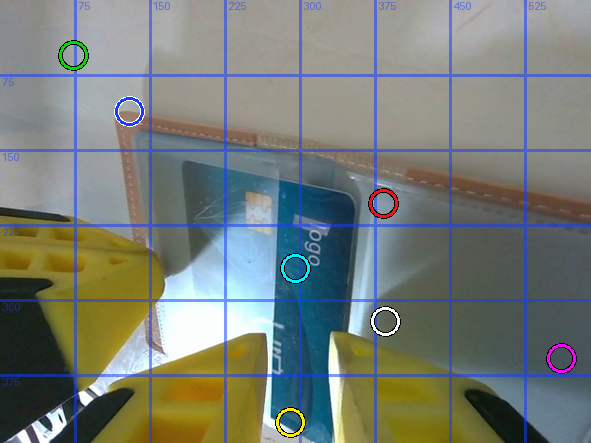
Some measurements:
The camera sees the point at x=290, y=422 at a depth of 12.1cm.
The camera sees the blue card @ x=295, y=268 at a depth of 10.1cm.
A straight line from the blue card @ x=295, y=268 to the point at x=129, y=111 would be 8.3cm long.
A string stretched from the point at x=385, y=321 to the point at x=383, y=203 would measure 3.3cm.
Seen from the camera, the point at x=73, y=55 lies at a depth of 13.6cm.
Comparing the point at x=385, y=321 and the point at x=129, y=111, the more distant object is the point at x=129, y=111.
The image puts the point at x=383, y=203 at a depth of 8.6cm.
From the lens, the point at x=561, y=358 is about 7.5cm away.
